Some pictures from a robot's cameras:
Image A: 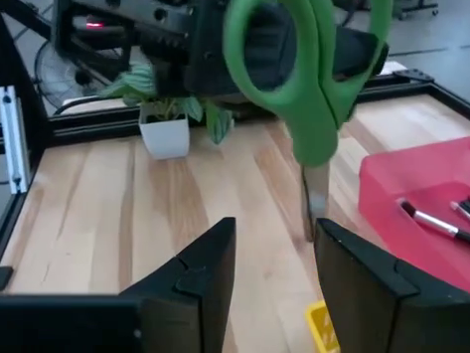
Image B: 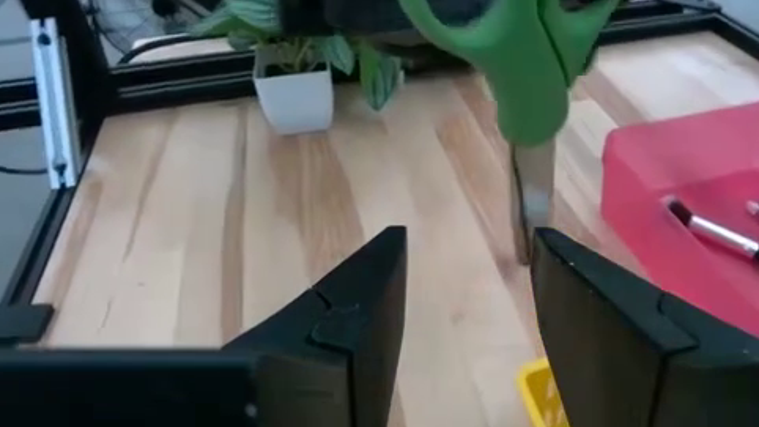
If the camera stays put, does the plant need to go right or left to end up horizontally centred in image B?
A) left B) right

B

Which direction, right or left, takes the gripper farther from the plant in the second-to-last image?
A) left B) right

B

